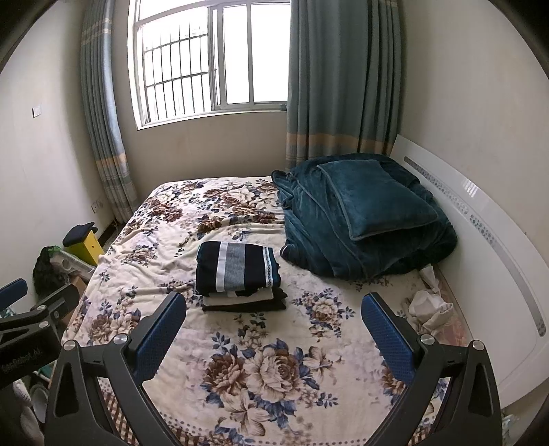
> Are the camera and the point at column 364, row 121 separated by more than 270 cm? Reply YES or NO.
NO
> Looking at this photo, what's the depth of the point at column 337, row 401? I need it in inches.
20.4
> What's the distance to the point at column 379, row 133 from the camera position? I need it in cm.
153.9
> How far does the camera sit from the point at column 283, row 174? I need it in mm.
1507
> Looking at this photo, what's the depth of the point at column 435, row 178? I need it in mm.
1039
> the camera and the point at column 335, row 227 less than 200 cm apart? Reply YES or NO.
YES
